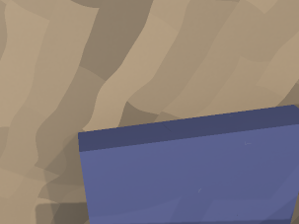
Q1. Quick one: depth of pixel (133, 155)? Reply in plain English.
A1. The distance from the camera to pixel (133, 155) is 8.7 centimeters.

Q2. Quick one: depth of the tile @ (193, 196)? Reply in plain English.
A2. The distance from the camera to the tile @ (193, 196) is 9.7 centimeters.

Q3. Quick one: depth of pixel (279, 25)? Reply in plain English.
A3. The distance from the camera to pixel (279, 25) is 9.1 centimeters.

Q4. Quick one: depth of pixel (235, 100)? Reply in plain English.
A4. The distance from the camera to pixel (235, 100) is 9.8 centimeters.

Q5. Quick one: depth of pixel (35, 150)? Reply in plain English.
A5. The distance from the camera to pixel (35, 150) is 9.2 centimeters.

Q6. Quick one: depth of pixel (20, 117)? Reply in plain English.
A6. The distance from the camera to pixel (20, 117) is 8.6 centimeters.

